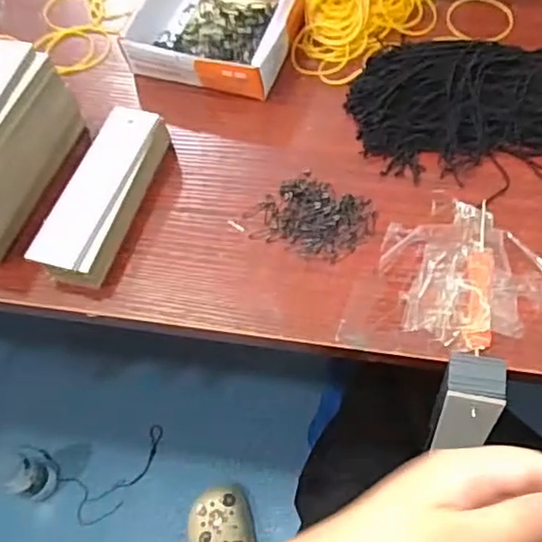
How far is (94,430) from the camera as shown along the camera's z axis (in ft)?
3.740

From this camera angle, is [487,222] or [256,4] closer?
[487,222]

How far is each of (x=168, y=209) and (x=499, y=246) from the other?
0.219 meters

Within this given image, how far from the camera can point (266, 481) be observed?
1.142 meters

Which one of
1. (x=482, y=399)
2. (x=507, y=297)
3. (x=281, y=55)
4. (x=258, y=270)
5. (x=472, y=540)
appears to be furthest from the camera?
(x=281, y=55)

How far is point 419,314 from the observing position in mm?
359

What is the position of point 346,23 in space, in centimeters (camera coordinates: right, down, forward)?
(6.3, -18.3, 49.9)

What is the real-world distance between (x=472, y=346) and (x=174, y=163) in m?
0.244

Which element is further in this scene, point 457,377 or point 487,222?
point 487,222

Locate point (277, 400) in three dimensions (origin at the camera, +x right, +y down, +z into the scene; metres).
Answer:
(0.019, 0.254, 1.172)

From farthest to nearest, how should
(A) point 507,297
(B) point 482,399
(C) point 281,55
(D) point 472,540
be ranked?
(C) point 281,55, (A) point 507,297, (B) point 482,399, (D) point 472,540

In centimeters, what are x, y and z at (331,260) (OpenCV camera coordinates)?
(4.1, -0.4, 39.3)

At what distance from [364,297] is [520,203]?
0.401 feet

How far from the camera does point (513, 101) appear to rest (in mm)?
411

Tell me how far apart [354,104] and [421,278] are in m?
0.151

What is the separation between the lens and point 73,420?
114.4cm

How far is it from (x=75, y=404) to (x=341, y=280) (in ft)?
2.938

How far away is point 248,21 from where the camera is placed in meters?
0.530

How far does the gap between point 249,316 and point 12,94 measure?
0.201m

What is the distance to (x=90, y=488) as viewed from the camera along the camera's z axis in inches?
43.05

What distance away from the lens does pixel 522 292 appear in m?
0.357

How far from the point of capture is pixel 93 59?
0.544 metres

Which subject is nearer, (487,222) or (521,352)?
(521,352)
